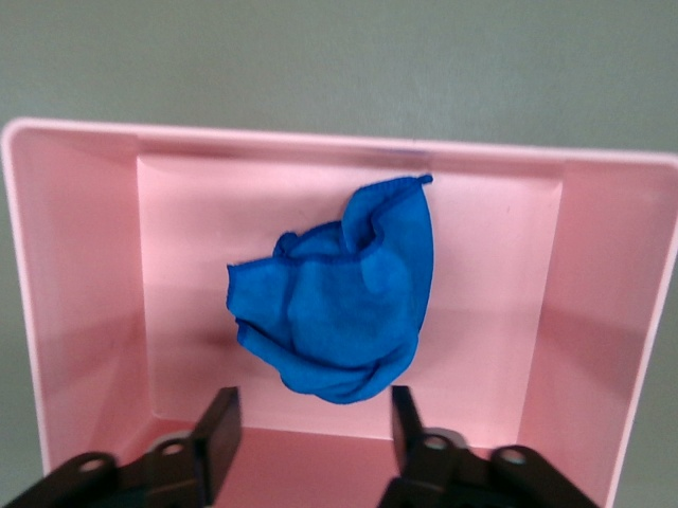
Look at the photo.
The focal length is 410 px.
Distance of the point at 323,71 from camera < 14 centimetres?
No.
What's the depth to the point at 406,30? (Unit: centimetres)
26.6 centimetres.
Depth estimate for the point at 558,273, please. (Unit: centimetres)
28.4 centimetres.
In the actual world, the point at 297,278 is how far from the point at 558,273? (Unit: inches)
7.1 inches.
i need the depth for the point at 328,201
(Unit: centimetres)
29.2 centimetres.
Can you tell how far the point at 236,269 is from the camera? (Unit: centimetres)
28.0 centimetres.
